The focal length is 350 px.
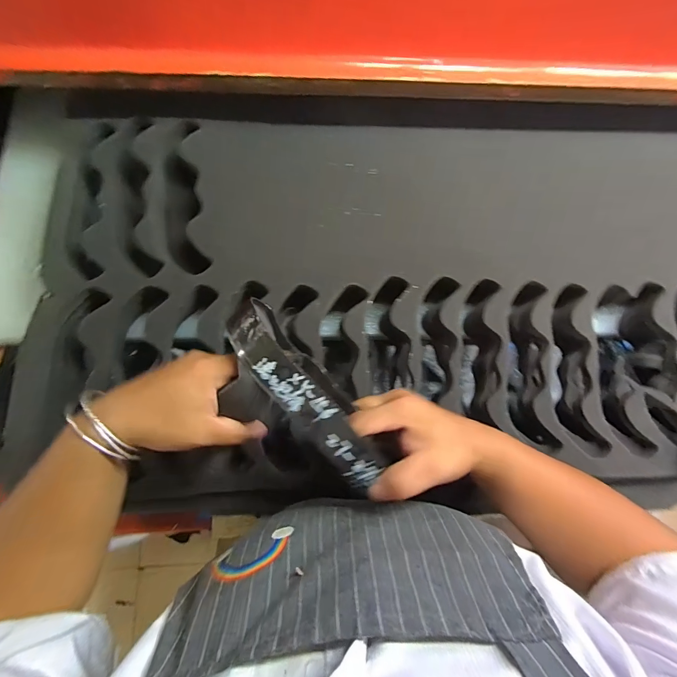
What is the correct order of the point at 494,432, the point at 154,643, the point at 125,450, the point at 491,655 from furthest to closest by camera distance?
1. the point at 494,432
2. the point at 125,450
3. the point at 154,643
4. the point at 491,655

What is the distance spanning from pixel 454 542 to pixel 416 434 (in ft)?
0.248

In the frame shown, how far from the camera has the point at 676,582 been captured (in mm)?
239

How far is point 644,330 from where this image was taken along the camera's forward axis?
49.1 centimetres

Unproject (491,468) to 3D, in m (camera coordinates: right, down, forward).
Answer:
(0.128, 0.109, 0.295)

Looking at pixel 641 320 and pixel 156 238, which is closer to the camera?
pixel 156 238

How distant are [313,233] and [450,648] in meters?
0.462

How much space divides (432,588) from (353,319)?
280mm

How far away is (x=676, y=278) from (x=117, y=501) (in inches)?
27.70

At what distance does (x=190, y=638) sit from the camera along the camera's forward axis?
0.664ft

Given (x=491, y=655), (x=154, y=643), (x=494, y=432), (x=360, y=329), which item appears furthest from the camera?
(x=360, y=329)

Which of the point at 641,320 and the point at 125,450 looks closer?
the point at 125,450

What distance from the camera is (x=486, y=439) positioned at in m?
0.292

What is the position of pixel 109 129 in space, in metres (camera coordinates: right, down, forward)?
(-0.298, -0.271, 0.458)

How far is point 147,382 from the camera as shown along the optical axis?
0.905ft

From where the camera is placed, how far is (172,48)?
0.558 meters

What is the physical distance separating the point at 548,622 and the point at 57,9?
80.8cm

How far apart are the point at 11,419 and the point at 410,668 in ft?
1.421

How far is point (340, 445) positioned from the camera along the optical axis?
0.270 meters

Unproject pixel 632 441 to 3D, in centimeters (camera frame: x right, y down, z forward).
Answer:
(35.8, 12.6, 43.1)

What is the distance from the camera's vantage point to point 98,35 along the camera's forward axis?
0.507 meters

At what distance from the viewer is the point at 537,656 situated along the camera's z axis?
175 millimetres

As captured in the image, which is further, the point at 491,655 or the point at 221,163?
the point at 221,163
